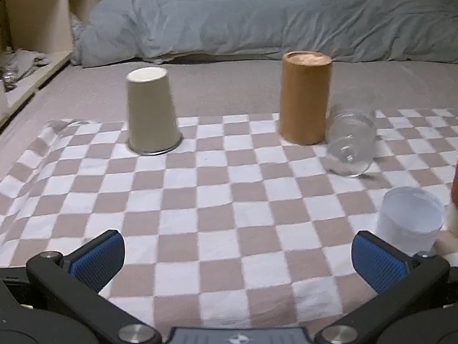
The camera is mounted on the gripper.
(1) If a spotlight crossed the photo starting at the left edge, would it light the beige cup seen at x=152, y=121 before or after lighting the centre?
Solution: Before.
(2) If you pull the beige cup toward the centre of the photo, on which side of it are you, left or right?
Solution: Right.
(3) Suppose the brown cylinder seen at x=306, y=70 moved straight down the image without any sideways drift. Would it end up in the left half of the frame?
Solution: No.
